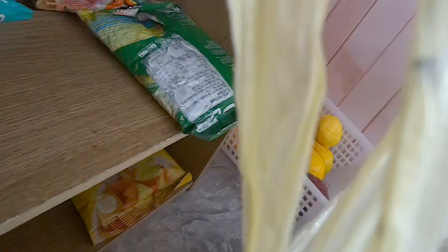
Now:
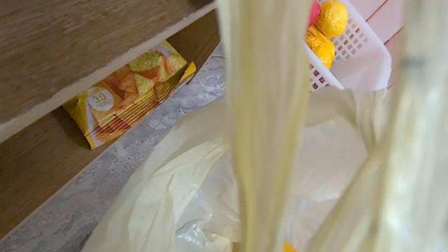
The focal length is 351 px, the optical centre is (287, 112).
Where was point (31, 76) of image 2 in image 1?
[34, 189]
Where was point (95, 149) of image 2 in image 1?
[96, 245]
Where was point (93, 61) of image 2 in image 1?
[77, 179]
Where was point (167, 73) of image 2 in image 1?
[165, 182]
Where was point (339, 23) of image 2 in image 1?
[333, 134]
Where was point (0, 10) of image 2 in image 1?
[26, 149]
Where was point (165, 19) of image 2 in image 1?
[138, 147]
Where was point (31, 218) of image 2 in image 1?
out of view
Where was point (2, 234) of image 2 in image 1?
out of view
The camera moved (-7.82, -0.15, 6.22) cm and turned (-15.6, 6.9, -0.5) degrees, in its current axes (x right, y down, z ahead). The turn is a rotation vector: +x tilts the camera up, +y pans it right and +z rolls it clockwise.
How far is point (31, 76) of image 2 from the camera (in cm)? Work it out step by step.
Match in image 1: (34, 189)
Lens distortion: small, but non-square pixels can throw off triangulation
Depth by eye ≈ 12.2 cm
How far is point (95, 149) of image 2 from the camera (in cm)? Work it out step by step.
Match in image 1: (96, 245)
Lens distortion: small, but non-square pixels can throw off triangulation
Depth by eye ≈ 28.0 cm
